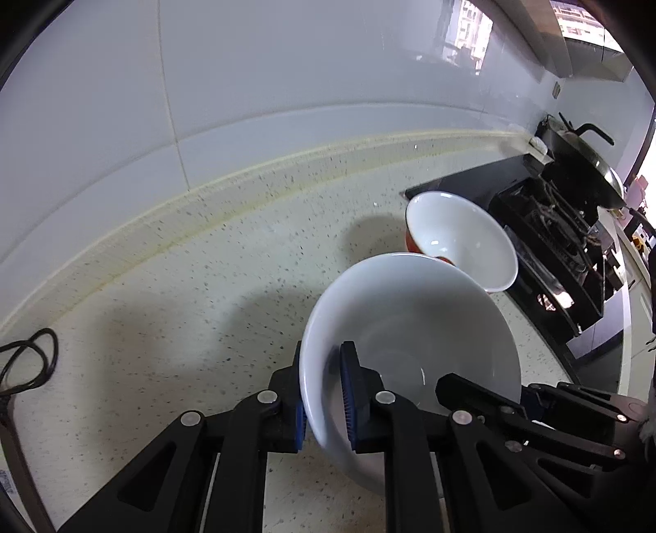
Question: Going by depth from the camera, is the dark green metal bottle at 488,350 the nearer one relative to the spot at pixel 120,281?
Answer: There isn't a dark green metal bottle in this view.

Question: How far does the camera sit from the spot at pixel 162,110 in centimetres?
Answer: Along the camera's viewing axis, the spot at pixel 162,110 is 13.6 centimeters out.

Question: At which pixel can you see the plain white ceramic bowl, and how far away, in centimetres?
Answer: 413,328, 14.8 centimeters

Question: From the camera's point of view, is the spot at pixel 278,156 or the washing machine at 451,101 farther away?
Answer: No washing machine in view, so I can't say.

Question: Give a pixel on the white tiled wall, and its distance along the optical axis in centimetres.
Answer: 246,82, 16.1 centimeters

